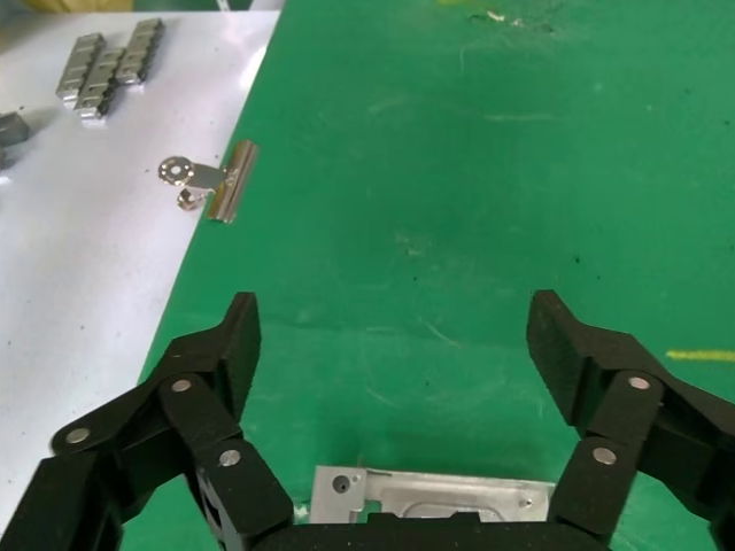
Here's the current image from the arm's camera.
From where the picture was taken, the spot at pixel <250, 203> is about 364 millimeters away.
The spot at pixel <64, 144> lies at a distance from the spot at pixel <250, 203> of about 356 millimeters.
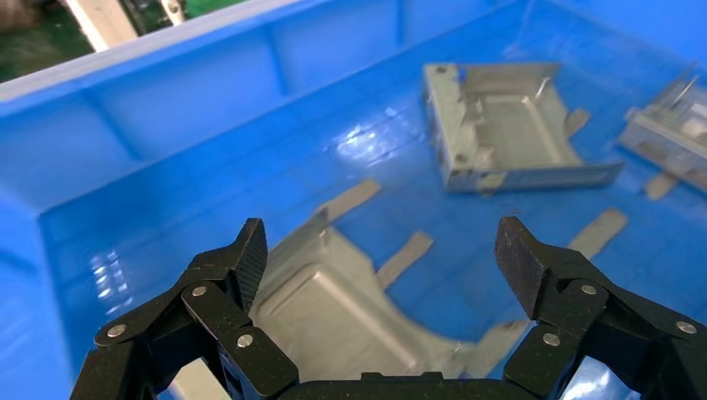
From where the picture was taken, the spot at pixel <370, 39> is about 388 millimeters away.
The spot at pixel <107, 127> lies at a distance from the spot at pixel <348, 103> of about 216 millimeters.
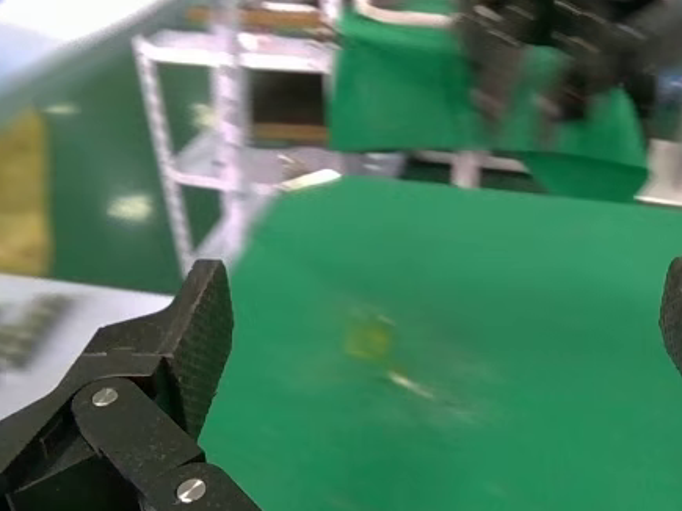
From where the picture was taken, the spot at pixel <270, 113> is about 2027 millimeters away.
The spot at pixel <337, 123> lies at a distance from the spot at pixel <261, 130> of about 607 millimeters.
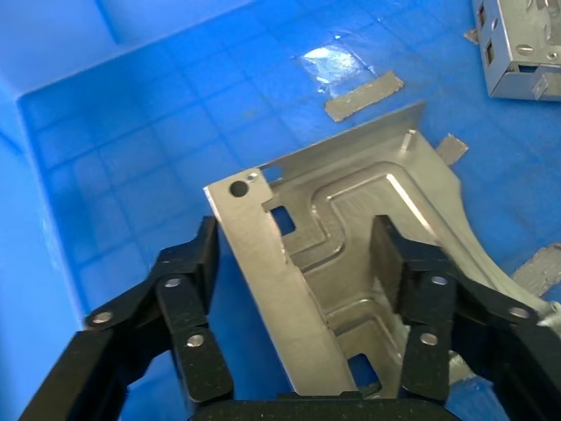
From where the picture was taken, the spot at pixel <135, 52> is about 280 millimeters away.
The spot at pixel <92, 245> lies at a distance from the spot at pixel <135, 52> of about 154 millimeters.
